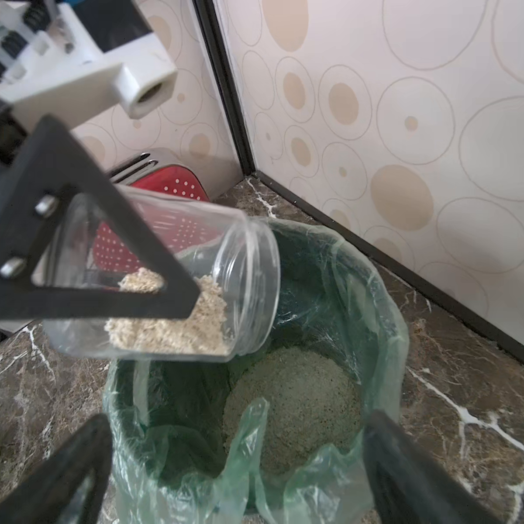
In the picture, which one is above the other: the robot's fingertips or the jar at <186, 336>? The jar at <186, 336> appears above the robot's fingertips in the picture.
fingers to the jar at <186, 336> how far Distance from the claw tips to the jar at <186, 336> is estimated at 5.8cm.
